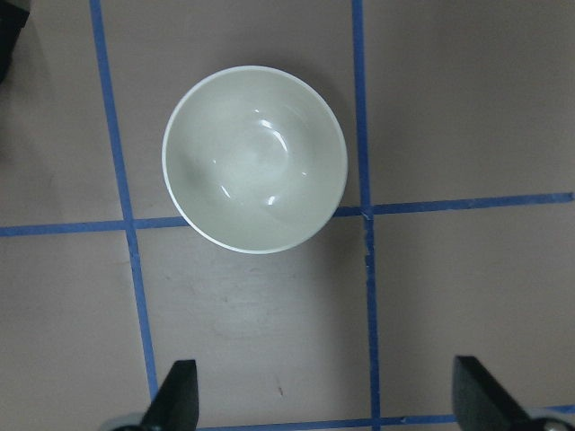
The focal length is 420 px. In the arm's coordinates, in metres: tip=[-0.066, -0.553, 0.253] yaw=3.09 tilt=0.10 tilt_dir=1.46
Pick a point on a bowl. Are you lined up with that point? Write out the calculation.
Bowl: at (254, 154)
Where the gripper would land: (305, 236)
Offset right in the image: about -0.049 m
Offset up in the image: about 0.068 m
Image right, in the arm's axes = (cos(yaw), sin(yaw)) = (cos(3.09), sin(3.09)) = (-0.999, 0.052)
Image up, in the arm's axes = (-sin(yaw), cos(yaw)) = (-0.052, -0.999)
Move = offset right * image right + offset up * image up = -0.049 * (-0.999, 0.052) + 0.068 * (-0.052, -0.999) = (0.045, -0.070) m
Target = tip + move = (-0.066, -0.553) + (0.045, -0.070) = (-0.021, -0.623) m
Distance to move = sqrt(0.045^2 + (-0.070)^2) = 0.083 m
Lined up (within 0.02 m)? 0.083 >= 0.02, so no
